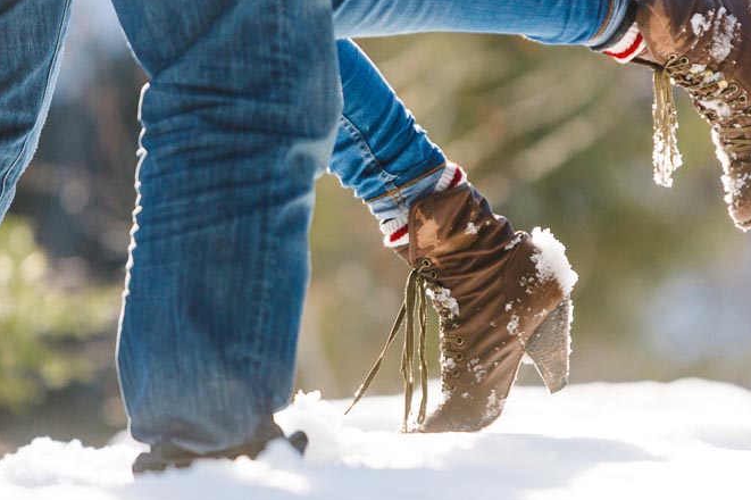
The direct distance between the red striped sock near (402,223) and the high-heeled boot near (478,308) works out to 0.13m.
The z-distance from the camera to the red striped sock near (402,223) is 1.87m.
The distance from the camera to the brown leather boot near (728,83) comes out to 1.92m.
